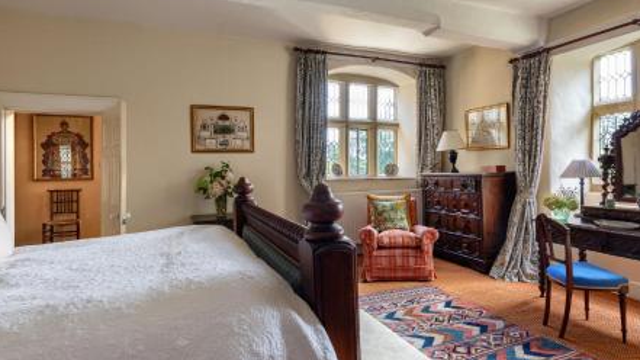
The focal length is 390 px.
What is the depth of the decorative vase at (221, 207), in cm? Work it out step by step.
Opposite edges: (221, 195), (221, 217)
True size ~ 24.5 cm
Size in the image = 217 - 195 = 22 px
Distance from the camera = focal length * true size / size in the image = 390 * 24.5 / 22 = 434.3 cm
